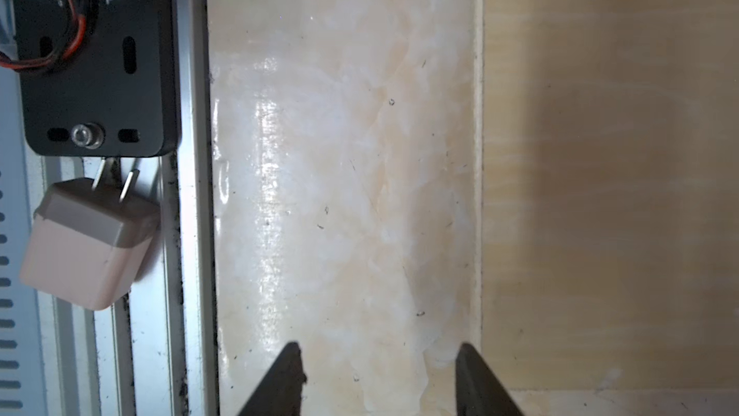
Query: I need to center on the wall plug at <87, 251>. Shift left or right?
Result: Easy: left.
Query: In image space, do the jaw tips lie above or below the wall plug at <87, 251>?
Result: In the image, the jaw tips are below the wall plug at <87, 251>.
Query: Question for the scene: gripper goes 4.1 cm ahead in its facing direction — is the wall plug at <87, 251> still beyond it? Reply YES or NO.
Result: YES
